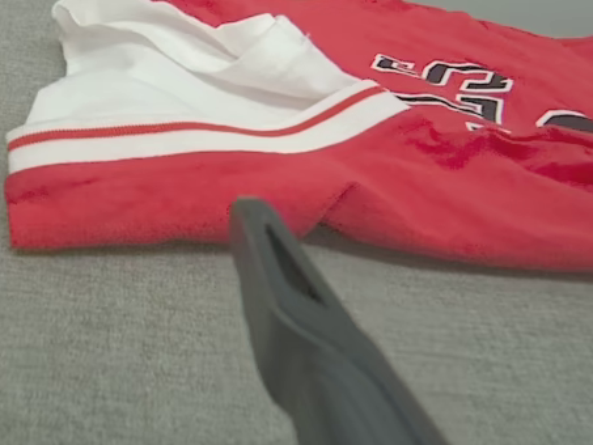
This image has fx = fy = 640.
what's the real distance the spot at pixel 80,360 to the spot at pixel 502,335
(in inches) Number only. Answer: 5.0
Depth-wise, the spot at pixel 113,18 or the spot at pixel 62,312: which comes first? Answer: spot at pixel 62,312
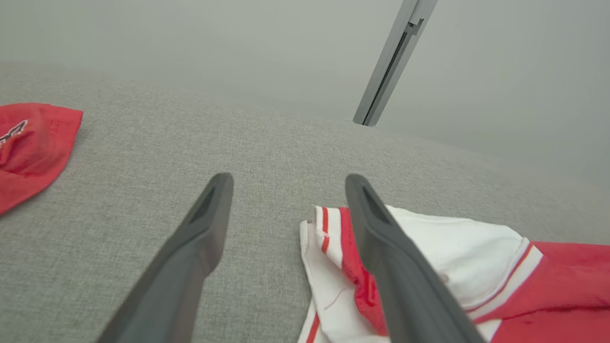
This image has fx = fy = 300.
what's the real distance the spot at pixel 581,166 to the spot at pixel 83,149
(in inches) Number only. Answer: 46.2
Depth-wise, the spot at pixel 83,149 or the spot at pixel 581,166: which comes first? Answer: spot at pixel 83,149
